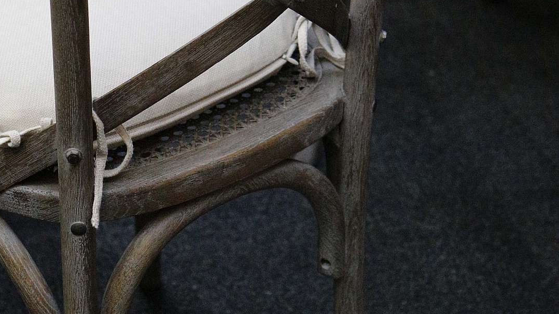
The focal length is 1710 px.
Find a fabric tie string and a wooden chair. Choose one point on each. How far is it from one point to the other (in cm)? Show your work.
Fabric tie string: pixel (101, 163), depth ≈ 132.7 cm
Wooden chair: pixel (224, 129), depth ≈ 142.7 cm
Offset in the image plane ≈ 10.2 cm
Depth offset = 142.7 - 132.7 = 10.0 cm
Distance = sqrt(offset in the image plane^2 + depth offset^2) = sqrt(10.2^2 + 10.0^2) = 14.3 cm
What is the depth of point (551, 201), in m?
2.08
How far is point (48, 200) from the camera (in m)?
1.37
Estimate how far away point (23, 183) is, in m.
1.37
